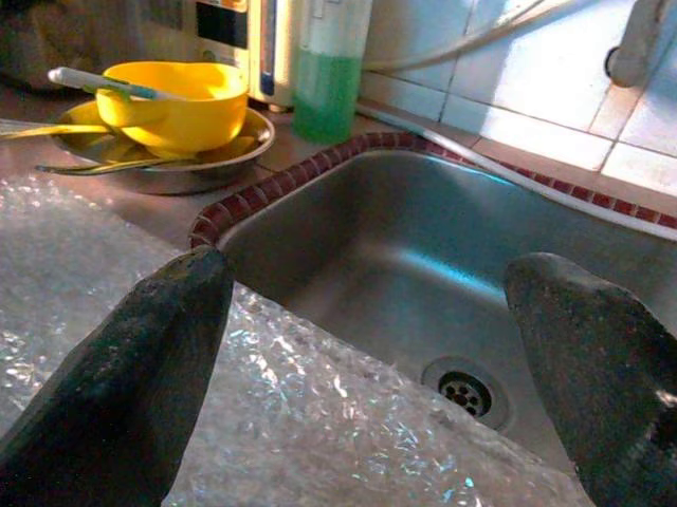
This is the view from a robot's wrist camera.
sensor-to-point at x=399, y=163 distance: 472 mm.
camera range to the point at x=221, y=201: 306 mm.
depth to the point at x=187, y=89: 375 mm.
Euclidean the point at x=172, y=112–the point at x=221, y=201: 68 mm.
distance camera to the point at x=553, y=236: 432 mm.
